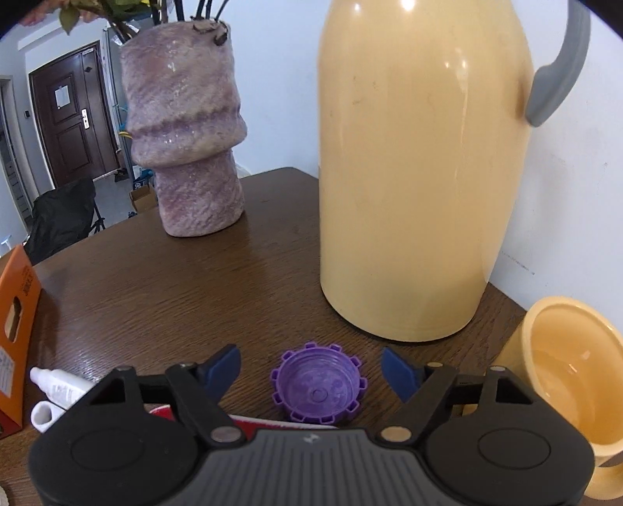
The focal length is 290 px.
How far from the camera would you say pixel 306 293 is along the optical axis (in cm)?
24.1

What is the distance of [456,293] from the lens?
0.551 ft

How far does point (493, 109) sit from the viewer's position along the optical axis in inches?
3.74

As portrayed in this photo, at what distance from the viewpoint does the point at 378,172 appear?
0.445 ft

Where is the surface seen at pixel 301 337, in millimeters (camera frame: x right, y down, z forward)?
(-8, 41, 207)

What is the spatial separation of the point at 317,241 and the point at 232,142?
137mm

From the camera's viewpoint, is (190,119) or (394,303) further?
(190,119)

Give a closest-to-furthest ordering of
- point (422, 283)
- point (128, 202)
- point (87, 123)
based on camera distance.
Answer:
1. point (422, 283)
2. point (128, 202)
3. point (87, 123)

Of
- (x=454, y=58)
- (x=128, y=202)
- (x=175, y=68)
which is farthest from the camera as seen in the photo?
(x=128, y=202)

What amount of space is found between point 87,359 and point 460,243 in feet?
0.95

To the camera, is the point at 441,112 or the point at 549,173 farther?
the point at 549,173

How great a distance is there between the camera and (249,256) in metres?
0.28

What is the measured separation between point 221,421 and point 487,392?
73mm

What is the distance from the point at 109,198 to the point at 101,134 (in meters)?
1.42

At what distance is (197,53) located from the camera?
187 mm

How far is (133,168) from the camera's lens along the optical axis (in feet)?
7.20

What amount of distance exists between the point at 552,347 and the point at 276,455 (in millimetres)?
172

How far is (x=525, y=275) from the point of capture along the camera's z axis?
257 millimetres

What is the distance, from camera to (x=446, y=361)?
7.20 inches

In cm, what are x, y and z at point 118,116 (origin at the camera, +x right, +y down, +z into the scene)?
(-172.8, -146.1, 182.4)

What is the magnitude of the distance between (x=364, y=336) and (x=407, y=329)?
0.107 feet

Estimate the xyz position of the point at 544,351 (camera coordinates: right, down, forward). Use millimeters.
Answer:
(142, 43, 132)

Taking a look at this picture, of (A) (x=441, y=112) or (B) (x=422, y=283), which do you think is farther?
(B) (x=422, y=283)
